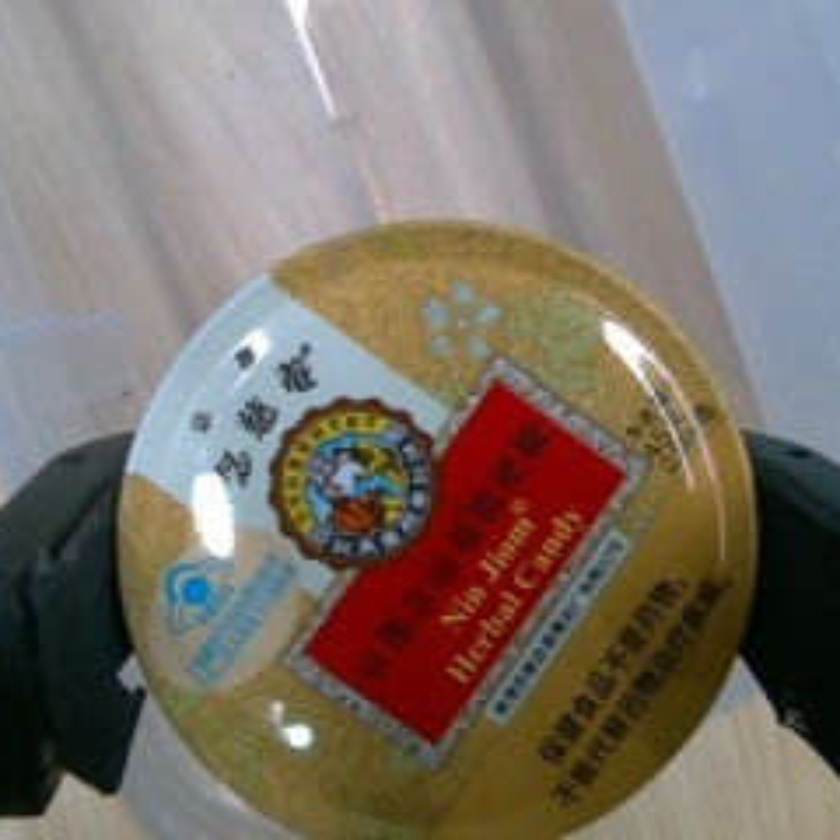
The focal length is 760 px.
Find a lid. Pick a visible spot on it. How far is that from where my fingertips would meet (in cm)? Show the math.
Where the fingertips would meet: pixel (418, 465), depth ~ 11.2 cm
Lid: pixel (435, 509), depth ~ 7.3 cm
Ahead = object depth - fingertip depth = 7.3 - 11.2 = -3.9 cm
Right of the fingertips ~ -0.1 cm
Down from the fingertips ~ 0.2 cm
Total distance = sqrt(ahead**2 + right**2 + down**2) = sqrt((-3.9)**2 + (-0.1)**2 + 0.2**2) = 3.9 cm
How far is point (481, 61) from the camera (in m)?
0.241
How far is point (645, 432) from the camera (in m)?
0.072
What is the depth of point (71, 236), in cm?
20.9
